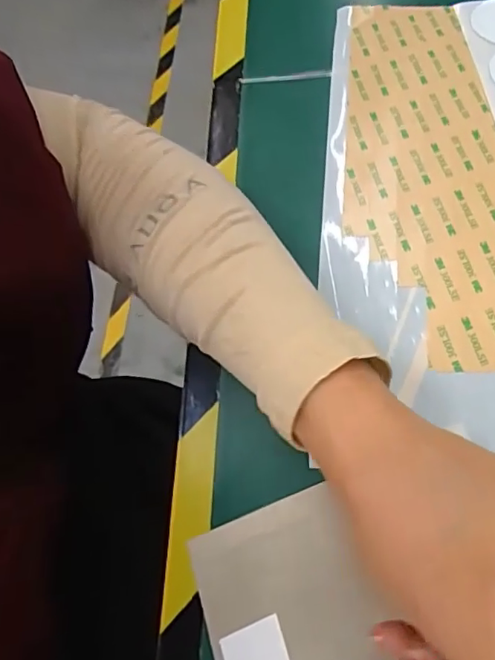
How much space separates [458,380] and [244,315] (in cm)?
10.7

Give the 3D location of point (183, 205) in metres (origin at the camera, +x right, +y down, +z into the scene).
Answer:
(-0.024, -0.057, 0.244)

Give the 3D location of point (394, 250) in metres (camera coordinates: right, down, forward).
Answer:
(0.081, -0.044, 0.274)

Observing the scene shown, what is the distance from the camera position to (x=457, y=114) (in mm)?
295

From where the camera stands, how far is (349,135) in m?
0.305

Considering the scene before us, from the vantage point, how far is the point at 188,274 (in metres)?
0.235

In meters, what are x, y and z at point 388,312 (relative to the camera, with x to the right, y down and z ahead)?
(0.074, -0.010, 0.263)

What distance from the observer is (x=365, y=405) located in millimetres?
180

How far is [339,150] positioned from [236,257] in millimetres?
120

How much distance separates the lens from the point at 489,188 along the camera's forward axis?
27.0 cm

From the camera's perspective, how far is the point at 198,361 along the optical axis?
10.84 inches

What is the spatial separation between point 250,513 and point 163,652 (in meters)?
0.059

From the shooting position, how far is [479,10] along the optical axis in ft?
1.045

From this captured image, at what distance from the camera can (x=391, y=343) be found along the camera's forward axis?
0.257 metres

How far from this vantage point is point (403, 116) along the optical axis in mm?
303
